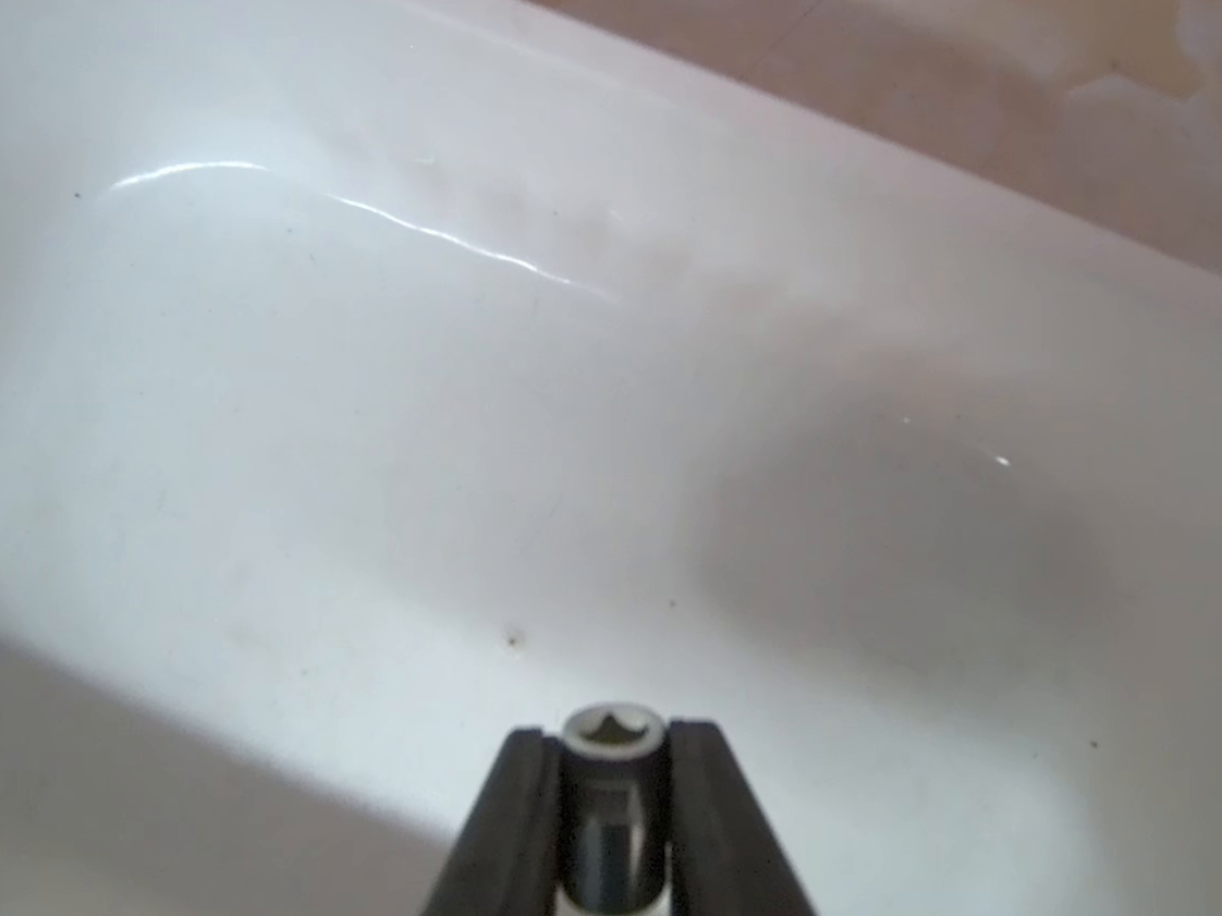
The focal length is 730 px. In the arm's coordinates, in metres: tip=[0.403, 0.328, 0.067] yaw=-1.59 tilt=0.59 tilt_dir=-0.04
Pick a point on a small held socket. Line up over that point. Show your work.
Small held socket: at (610, 813)
Spot straight below the gripper: (608, 784)
Error right in the picture ≈ 0.000 m
Error up in the picture ≈ 0.003 m
Picture right, in the arm's axes = (cos(yaw), sin(yaw)) = (cos(-1.59), sin(-1.59)) = (-0.019, -1.000)
Picture up, in the arm's axes = (-sin(yaw), cos(yaw)) = (1.000, -0.019)
Move = error right × picture right + error up × picture up = 0.000 × (-0.019, -1.000) + 0.003 × (1.000, -0.019) = (0.003, 0.000) m
New position = tip + move = (0.403, 0.328) + (0.003, 0.000) = (0.406, 0.328) m
Length of the move = √(0.003² + 0.000²) = 0.003 m
Lined up before moving (within 0.02 m)? 0.003 < 0.02, so yes
